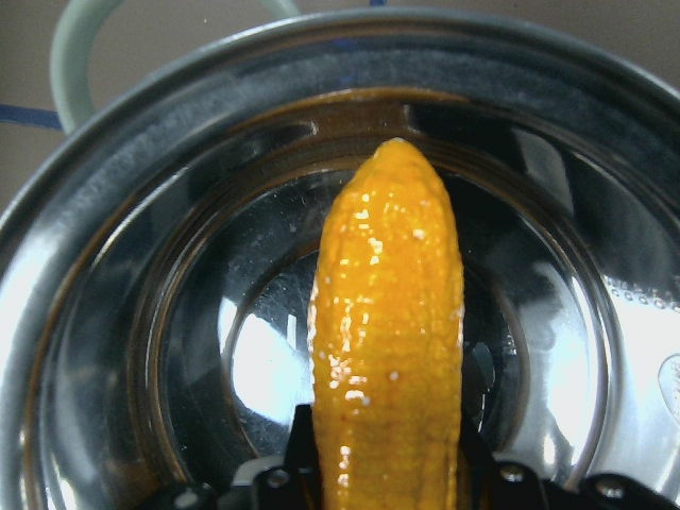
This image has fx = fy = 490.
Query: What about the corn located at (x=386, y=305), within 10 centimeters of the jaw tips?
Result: Yes
